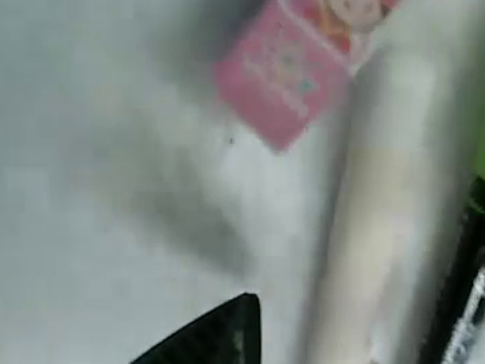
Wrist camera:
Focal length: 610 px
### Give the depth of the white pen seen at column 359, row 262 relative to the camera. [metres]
Around 0.127m.

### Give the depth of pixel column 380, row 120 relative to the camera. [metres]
Around 0.115m.

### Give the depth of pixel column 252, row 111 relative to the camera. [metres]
Around 0.115m.

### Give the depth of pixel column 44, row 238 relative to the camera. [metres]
Around 0.142m.

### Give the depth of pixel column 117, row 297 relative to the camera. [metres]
Around 0.146m.

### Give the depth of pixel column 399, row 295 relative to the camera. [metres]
Around 0.135m.

